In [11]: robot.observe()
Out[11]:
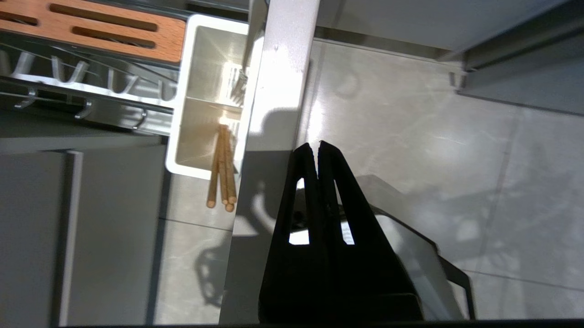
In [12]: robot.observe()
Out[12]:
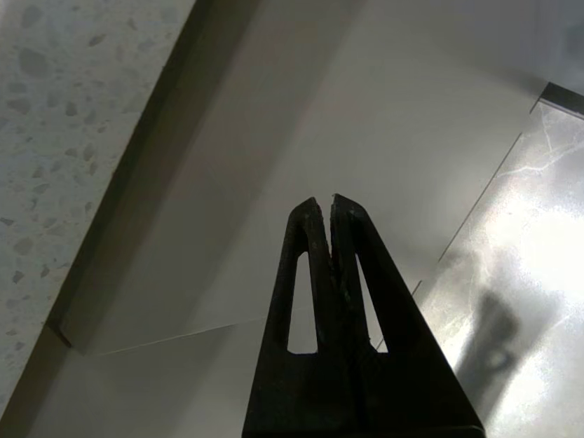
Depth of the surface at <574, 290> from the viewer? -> 29.2 inches
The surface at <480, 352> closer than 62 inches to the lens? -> Yes
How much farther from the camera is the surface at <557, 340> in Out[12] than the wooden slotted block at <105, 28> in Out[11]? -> 15.7 inches
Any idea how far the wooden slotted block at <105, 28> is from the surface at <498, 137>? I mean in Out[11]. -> 37.7 inches
